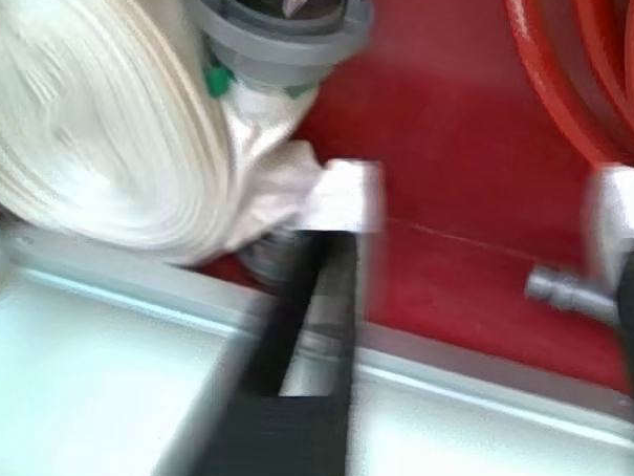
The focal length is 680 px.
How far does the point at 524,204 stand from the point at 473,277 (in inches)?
3.32

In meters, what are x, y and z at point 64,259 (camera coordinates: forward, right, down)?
(0.529, -0.179, 0.015)

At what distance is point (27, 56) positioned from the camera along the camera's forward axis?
0.40m

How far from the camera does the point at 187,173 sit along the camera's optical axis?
444 millimetres

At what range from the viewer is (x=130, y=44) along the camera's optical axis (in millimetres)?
379

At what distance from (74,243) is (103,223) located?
4.6 cm

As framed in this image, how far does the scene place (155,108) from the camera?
0.41 meters

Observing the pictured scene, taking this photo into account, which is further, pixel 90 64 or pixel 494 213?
pixel 494 213

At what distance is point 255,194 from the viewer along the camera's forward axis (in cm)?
53.1

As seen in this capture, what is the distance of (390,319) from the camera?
57.7 cm

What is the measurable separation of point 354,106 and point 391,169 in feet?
0.23

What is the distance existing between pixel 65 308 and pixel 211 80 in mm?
245

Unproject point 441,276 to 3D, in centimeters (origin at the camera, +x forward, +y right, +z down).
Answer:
(60.2, 11.2, 3.4)

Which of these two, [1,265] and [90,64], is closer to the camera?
[90,64]

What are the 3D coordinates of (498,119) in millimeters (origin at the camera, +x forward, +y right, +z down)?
(492, 135, -88)

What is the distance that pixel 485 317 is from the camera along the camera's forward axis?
1.883ft

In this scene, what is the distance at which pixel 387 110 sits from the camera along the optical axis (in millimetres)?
519

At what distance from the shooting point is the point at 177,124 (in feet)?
1.37

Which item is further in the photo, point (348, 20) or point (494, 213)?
point (494, 213)

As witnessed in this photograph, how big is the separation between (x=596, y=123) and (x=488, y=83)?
0.345 ft

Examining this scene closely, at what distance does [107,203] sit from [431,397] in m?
0.26
